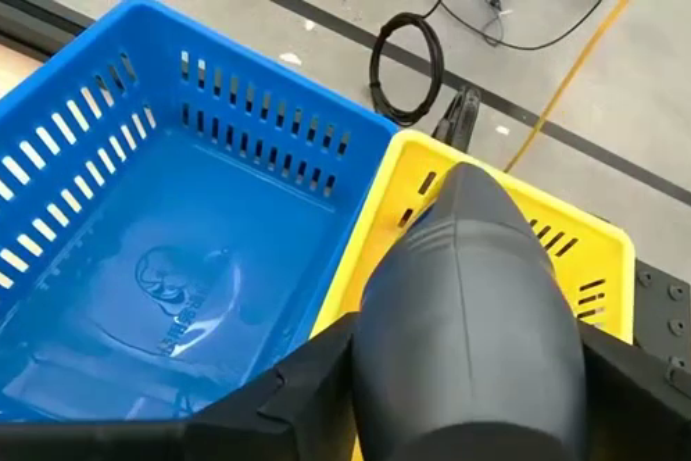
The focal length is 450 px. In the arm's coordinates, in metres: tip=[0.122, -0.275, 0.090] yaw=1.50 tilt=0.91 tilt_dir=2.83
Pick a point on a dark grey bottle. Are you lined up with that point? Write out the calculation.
Dark grey bottle: pixel (469, 327)
Where the gripper would land if it went straight down: (452, 329)
Gap right in the picture ≈ -0.012 m, after correcting for the viewing angle (in raw pixels, the point is right of the landing spot)
Gap up in the picture ≈ -0.013 m
Picture right, in the arm's axes = (cos(yaw), sin(yaw)) = (cos(1.50), sin(1.50)) = (0.071, 0.997)
Picture up, in the arm's axes = (-sin(yaw), cos(yaw)) = (-0.997, 0.071)
Move = gap right × picture right + gap up × picture up = -0.012 × (0.071, 0.997) + (-0.013) × (-0.997, 0.071) = (0.012, -0.013) m
New position = tip + move = (0.122, -0.275) + (0.012, -0.013) = (0.134, -0.288) m
Length of the move = √(0.012² + (-0.013)²) = 0.018 m
Lined up (within 0.02 m)? 0.018 < 0.02, so yes
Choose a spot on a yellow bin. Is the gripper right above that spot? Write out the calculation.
Yellow bin: pixel (594, 271)
Where the gripper would land if it went straight down: (452, 329)
Gap right in the picture ≈ 0.089 m
Gap up in the picture ≈ 0.053 m
Picture right, in the arm's axes = (cos(yaw), sin(yaw)) = (cos(1.50), sin(1.50)) = (0.071, 0.997)
Picture up, in the arm's axes = (-sin(yaw), cos(yaw)) = (-0.997, 0.071)
Move = gap right × picture right + gap up × picture up = 0.089 × (0.071, 0.997) + 0.053 × (-0.997, 0.071) = (-0.047, 0.092) m
New position = tip + move = (0.122, -0.275) + (-0.047, 0.092) = (0.075, -0.183) m
Length of the move = √((-0.047)² + 0.092²) = 0.103 m
Lined up (within 0.02 m)? 0.103 ≥ 0.02, so no
